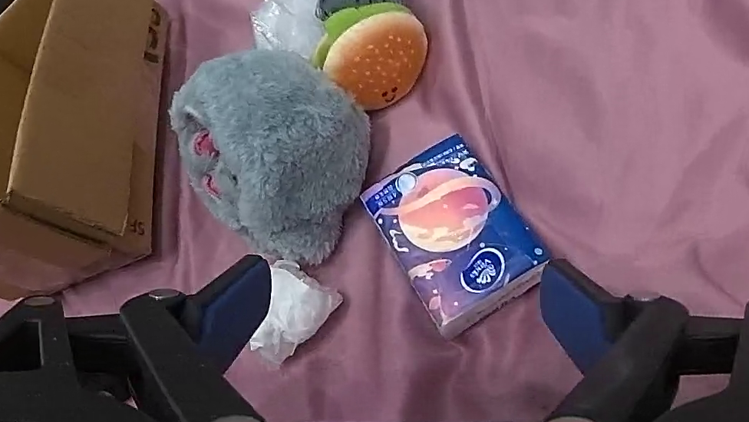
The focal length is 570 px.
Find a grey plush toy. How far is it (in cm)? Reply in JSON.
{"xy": [275, 146], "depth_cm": 22.7}
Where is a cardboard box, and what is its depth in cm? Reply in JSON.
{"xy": [44, 188], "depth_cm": 24.0}
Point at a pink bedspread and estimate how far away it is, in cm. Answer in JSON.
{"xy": [714, 18], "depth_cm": 22.9}
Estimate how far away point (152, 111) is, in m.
0.336
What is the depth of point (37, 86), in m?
0.257
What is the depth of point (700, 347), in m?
0.080
